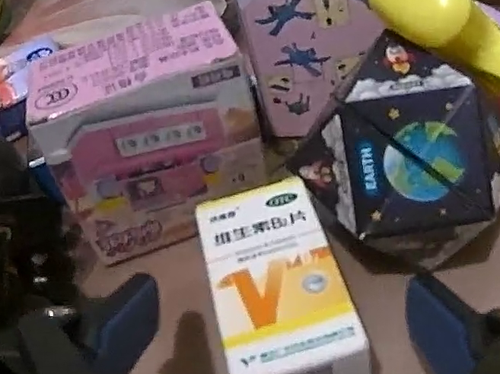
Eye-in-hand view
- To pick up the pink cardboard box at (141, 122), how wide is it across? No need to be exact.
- Around 7 centimeters.
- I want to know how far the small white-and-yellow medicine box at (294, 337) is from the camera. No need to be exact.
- Around 14 centimeters.
